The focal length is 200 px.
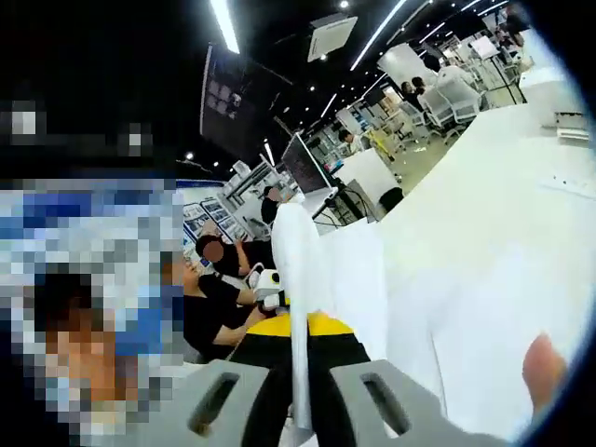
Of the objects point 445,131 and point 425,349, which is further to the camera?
point 445,131

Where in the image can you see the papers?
[296, 279]

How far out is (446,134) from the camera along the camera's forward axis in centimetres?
229.4

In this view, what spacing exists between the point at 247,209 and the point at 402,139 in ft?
13.282

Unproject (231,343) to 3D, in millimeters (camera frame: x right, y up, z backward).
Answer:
(-338, -584, -805)

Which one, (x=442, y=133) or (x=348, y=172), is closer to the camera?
(x=348, y=172)

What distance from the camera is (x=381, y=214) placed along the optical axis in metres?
1.978

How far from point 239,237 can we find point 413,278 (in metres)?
3.958

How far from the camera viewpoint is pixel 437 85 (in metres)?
1.683

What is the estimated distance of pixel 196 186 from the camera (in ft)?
11.892

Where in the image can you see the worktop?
(504,215)

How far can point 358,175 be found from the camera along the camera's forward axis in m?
1.897

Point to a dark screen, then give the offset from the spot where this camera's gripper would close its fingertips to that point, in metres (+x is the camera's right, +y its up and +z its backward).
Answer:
(245, 98), offset (-0.215, 0.538, -0.478)

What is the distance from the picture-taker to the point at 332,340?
0.080 m

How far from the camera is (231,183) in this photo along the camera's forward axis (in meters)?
4.611

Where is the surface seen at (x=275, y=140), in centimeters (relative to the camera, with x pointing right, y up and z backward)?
(-61.2, 217.3, -460.2)

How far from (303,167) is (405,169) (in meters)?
2.795

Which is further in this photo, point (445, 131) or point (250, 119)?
point (445, 131)

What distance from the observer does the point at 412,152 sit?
324.3cm

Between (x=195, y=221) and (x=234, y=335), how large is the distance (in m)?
2.439
